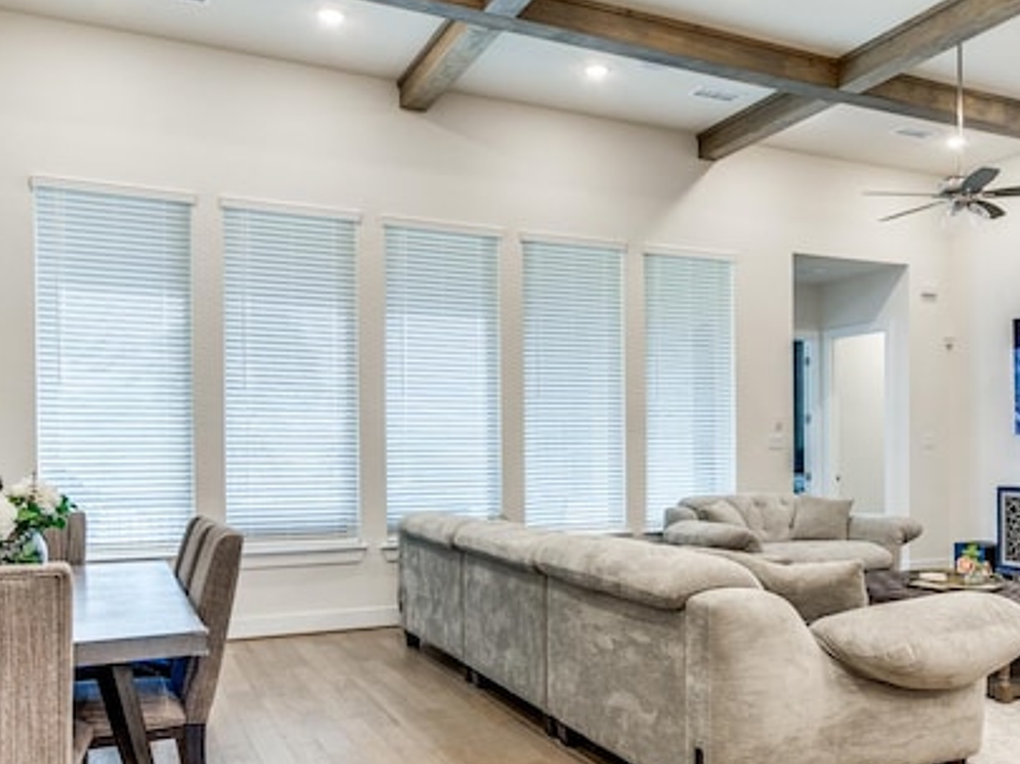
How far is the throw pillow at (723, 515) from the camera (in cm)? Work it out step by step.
Endpoints: (690, 506), (743, 517)
True size: about 38.6 cm
Size in the image = sqrt((743 - 690)^2 + (517 - 506)^2) = 54 px
Focal length: about 920 px
Depth = focal length * true size / size in the image = 920 * 38.6 / 54 = 657.6 cm
